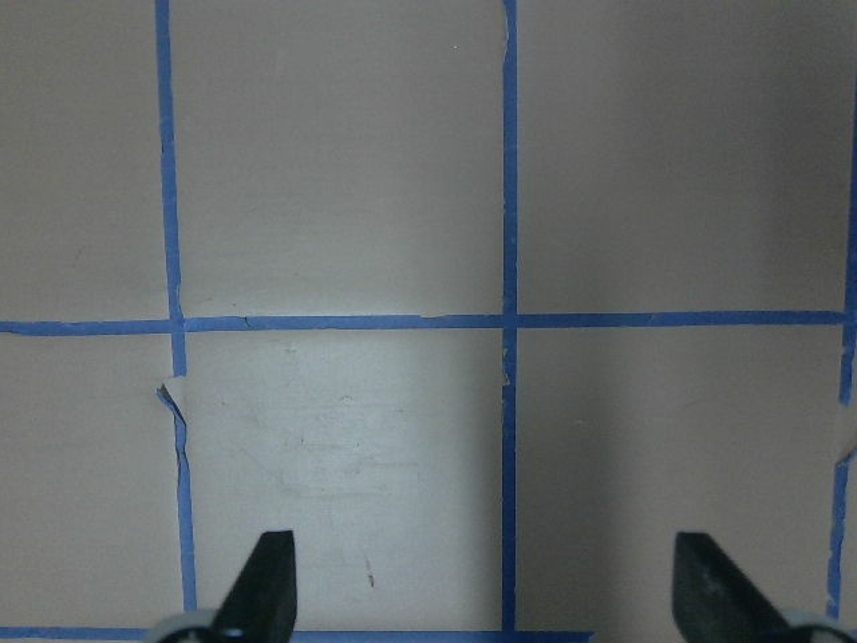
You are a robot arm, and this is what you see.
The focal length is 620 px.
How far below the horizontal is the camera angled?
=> 85°
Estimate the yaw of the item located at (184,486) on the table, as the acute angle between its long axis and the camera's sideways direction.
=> 85°
